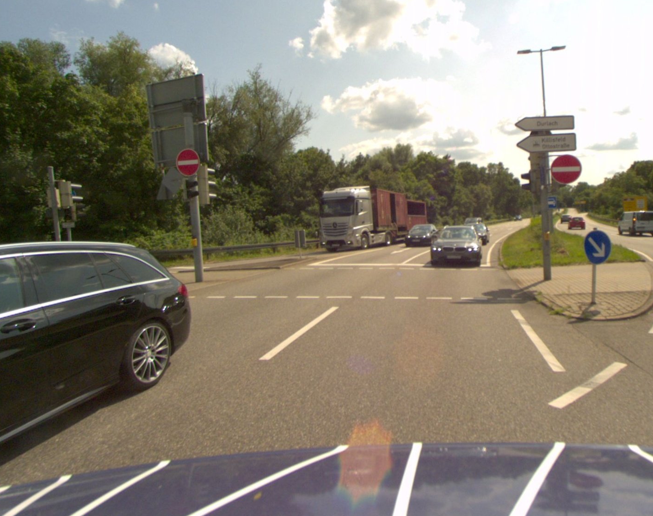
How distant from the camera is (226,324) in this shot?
25.7 ft

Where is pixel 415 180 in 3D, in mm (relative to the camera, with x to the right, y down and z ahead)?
(14687, -12318, 65082)

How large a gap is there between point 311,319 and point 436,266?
9050mm

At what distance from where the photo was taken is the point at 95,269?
4460mm

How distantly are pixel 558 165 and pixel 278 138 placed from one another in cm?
4120

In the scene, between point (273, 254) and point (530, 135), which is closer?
point (530, 135)

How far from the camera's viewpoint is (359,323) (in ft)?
23.9

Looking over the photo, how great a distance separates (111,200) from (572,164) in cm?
2606

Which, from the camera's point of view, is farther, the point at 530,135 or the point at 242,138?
the point at 242,138

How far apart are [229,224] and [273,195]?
12.0 meters

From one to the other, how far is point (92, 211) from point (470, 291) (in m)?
25.7

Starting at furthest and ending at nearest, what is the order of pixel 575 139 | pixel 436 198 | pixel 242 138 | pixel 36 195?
pixel 436 198 > pixel 242 138 > pixel 36 195 > pixel 575 139

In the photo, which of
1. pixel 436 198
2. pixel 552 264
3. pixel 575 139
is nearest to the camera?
pixel 575 139

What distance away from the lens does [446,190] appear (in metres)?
73.6

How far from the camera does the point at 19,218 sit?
25.4 metres

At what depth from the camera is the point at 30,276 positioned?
372cm

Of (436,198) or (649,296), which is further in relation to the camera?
(436,198)

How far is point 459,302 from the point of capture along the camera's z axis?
8.62 metres

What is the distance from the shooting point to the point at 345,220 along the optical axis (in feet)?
81.5

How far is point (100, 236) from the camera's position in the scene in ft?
90.8

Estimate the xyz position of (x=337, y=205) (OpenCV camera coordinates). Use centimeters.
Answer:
(101, -338, 2716)

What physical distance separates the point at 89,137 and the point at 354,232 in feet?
52.7

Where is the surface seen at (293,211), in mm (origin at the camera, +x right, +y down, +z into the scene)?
(-2562, -4453, 41334)
